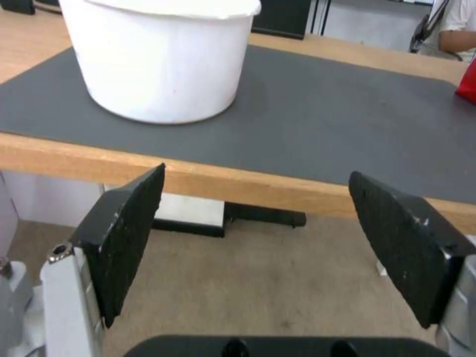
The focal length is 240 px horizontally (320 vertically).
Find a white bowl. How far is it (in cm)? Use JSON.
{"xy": [158, 54], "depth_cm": 22.3}
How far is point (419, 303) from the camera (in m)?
0.08
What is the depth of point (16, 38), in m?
0.39
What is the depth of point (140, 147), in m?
0.24
